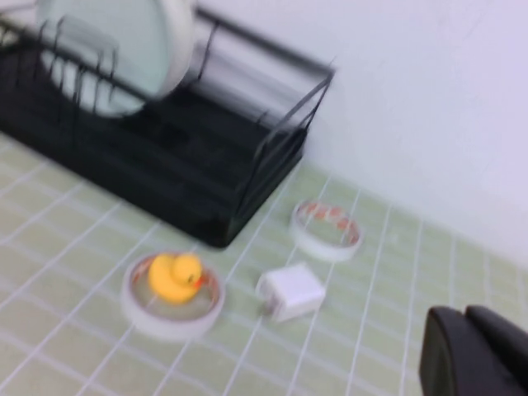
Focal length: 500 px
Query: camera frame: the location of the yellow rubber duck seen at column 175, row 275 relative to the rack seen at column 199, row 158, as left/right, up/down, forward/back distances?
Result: 0.000 m to the left; 0.112 m down; 0.154 m back.
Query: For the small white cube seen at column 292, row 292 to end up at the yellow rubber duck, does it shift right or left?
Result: Left.
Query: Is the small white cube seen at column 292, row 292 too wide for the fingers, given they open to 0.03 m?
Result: Yes.
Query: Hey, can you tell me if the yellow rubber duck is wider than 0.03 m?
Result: Yes.
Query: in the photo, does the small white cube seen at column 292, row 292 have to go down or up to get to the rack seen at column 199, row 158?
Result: Up.
